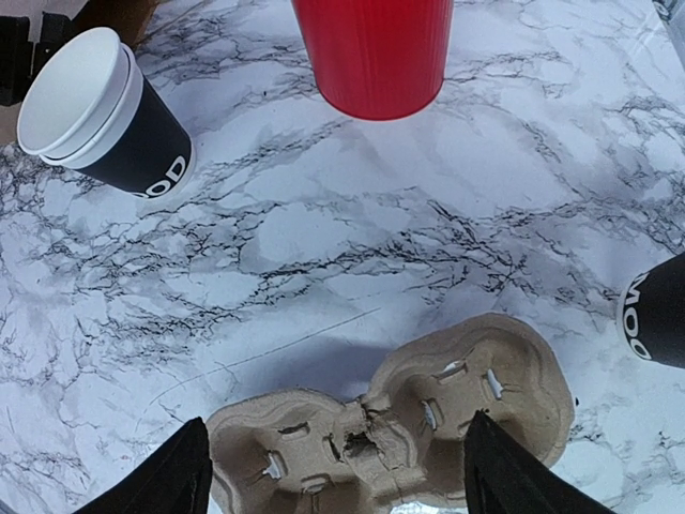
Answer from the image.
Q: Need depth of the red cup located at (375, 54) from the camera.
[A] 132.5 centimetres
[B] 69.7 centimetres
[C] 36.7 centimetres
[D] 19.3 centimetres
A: [D]
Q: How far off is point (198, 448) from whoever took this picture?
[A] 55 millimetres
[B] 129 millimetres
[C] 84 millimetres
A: [C]
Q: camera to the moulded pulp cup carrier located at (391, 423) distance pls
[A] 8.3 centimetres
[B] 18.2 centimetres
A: [B]
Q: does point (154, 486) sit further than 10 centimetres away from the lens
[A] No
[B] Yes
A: [A]
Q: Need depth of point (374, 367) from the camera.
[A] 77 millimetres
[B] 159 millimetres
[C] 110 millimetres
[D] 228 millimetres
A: [D]
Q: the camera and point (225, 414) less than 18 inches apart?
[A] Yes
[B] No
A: [A]
